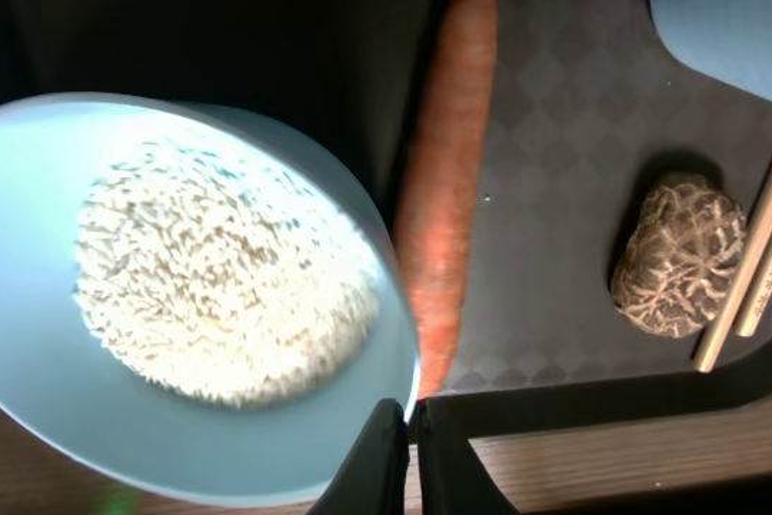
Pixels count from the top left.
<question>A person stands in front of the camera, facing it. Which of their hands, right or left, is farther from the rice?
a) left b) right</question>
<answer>a)</answer>
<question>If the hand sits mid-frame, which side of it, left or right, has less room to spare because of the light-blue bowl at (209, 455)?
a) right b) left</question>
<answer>b)</answer>
